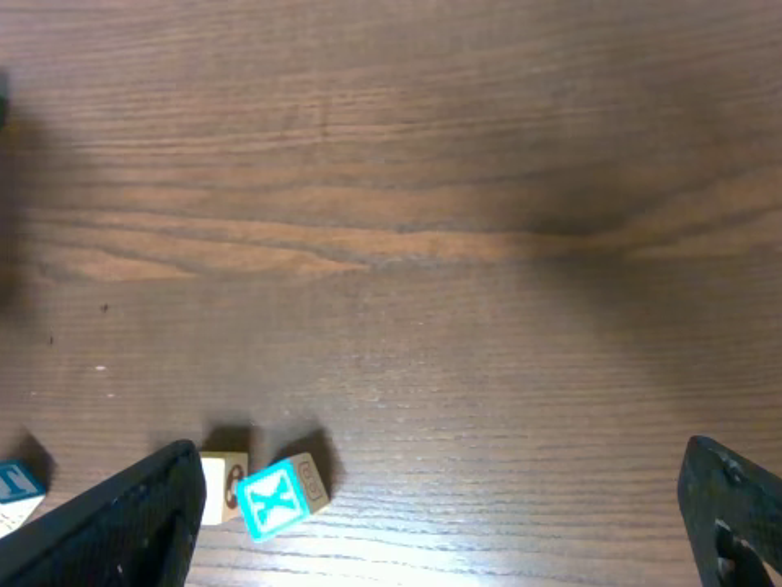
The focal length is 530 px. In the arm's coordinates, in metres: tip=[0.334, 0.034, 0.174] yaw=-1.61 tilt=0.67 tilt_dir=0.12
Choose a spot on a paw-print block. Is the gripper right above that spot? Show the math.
Paw-print block: at (282, 496)
Where the gripper would land: (477, 442)
Error right in the image ≈ -0.090 m
Error up in the image ≈ -0.025 m
Image right, in the arm's axes = (cos(yaw), sin(yaw)) = (cos(-1.61), sin(-1.61)) = (-0.039, -0.999)
Image up, in the arm's axes = (-sin(yaw), cos(yaw)) = (0.999, -0.039)
Move = error right × image right + error up × image up = -0.090 × (-0.039, -0.999) + (-0.025) × (0.999, -0.039) = (-0.021, 0.091) m
New position = tip + move = (0.334, 0.034) + (-0.021, 0.091) = (0.313, 0.125) m
Distance to move = √((-0.021)² + 0.091²) = 0.093 m
Lined up (within 0.02 m)? 0.093 ≥ 0.02, so no
